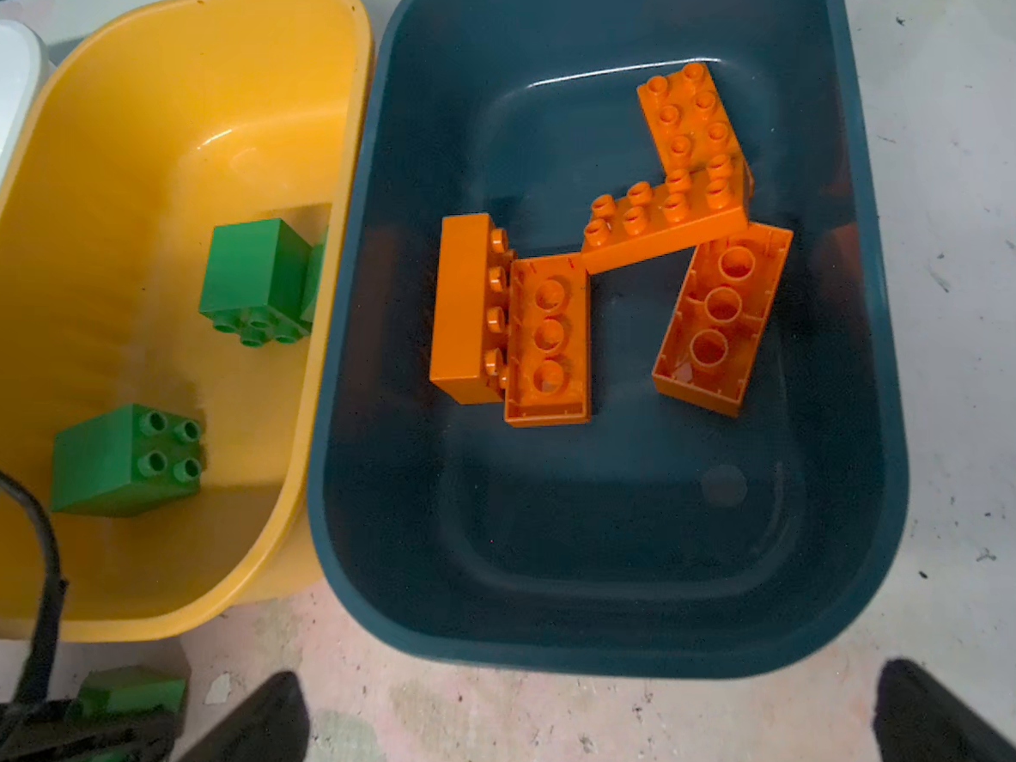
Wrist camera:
Give me the width of the orange brick at [722, 309], please. Reply in plain English.
Answer:
The orange brick at [722, 309]: about 1.2 inches.
Measure the orange brick at [722, 309] for me, longest side. Reply in plain English.
Answer:
close to 2.6 inches
In this image, which is closer: the yellow tub or the orange brick at [722, 309]? Reply in plain English.
Answer:
That's the orange brick.
how far the orange brick at [722, 309] from the yellow tub at [196, 116]
Reply in plain English.
Answer:
About 11.1 inches, straight-line.
How far away does the green brick at [127, 463] sit from the point where this was shot? Reply in plain English.
Answer:
It's roughly 8.8 inches from the lens.
